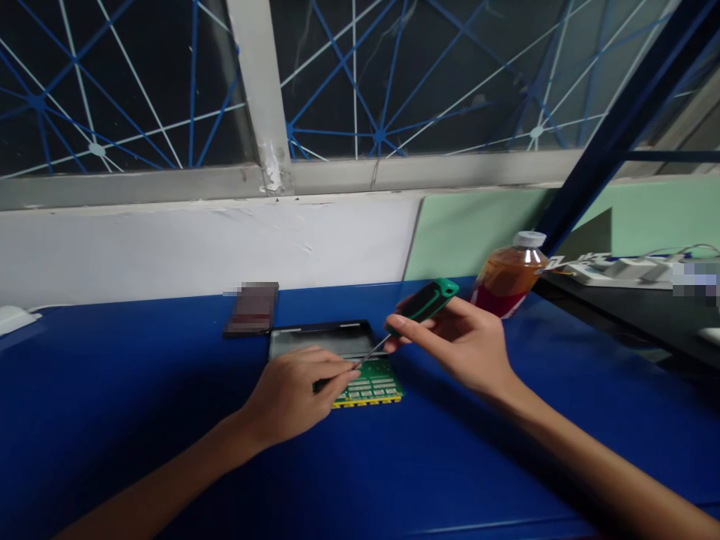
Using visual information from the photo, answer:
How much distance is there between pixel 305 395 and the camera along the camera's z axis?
0.660ft

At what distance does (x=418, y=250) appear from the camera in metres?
0.487

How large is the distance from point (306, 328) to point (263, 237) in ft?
0.714

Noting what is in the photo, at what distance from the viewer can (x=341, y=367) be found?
0.799ft

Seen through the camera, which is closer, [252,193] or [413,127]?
[252,193]

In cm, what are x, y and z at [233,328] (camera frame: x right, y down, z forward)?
(-20.7, 12.6, 34.9)

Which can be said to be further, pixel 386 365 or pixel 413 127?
pixel 413 127

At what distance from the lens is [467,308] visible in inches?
8.68

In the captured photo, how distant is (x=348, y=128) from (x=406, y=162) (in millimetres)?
138

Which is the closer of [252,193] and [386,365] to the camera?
[386,365]

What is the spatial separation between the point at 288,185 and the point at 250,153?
3.58 inches

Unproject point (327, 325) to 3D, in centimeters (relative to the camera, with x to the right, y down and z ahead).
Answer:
(-5.2, 11.5, 35.9)

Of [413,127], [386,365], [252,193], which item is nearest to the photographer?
[386,365]

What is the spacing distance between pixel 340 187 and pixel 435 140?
206mm

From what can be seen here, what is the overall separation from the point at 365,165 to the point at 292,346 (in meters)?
0.447

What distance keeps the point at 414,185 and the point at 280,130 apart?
0.287 meters

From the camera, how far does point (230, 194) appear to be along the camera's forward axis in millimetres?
382

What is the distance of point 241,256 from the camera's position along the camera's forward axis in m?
0.399

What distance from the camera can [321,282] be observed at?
49.3 cm

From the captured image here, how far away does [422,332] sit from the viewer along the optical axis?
0.205 metres

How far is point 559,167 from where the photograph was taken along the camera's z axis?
1.858 feet

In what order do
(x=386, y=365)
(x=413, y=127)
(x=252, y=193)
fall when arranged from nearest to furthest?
(x=386, y=365) → (x=252, y=193) → (x=413, y=127)

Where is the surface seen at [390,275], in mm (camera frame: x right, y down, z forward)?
(62, 15, 530)
